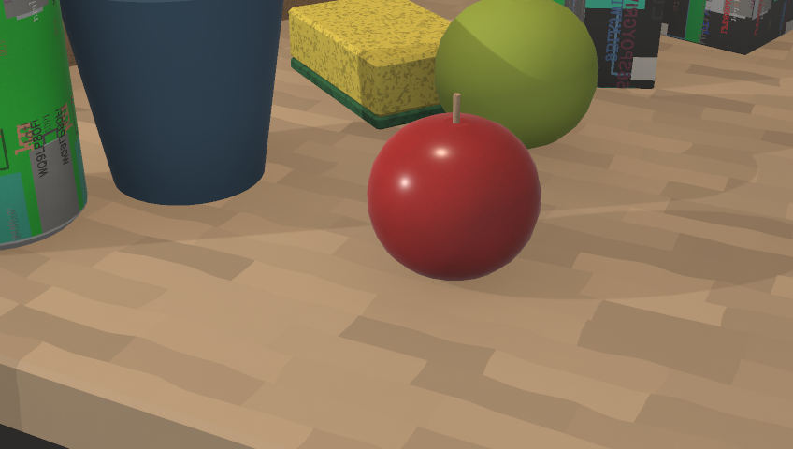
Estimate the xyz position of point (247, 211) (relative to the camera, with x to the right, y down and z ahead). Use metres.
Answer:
(-0.060, -0.005, 0.434)

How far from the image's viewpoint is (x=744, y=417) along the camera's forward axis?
31.9 cm

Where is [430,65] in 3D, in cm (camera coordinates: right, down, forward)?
(1.6, -7.4, 50.5)

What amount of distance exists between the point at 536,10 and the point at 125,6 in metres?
0.17

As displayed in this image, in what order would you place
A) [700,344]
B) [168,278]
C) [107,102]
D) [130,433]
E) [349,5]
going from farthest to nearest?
1. [349,5]
2. [107,102]
3. [168,278]
4. [700,344]
5. [130,433]

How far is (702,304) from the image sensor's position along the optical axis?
0.37m

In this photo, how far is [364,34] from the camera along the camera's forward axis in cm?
52.7

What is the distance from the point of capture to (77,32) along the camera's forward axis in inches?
15.99

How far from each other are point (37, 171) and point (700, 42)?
385 mm

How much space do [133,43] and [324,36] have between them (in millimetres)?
152

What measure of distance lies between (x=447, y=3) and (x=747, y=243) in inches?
12.90

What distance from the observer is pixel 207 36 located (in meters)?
0.40

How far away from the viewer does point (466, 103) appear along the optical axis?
45.9cm

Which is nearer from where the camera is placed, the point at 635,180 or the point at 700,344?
the point at 700,344

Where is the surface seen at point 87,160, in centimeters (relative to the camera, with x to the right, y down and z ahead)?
(-13.6, -2.8, 47.6)

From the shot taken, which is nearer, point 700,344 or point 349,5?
point 700,344

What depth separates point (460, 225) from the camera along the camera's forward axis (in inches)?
13.96

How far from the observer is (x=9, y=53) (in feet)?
1.22

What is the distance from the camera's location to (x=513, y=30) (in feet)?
1.47

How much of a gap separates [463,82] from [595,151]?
0.241ft

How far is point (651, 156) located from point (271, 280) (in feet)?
0.63

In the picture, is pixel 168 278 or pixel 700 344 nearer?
pixel 700 344

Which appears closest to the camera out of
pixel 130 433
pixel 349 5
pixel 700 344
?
pixel 130 433
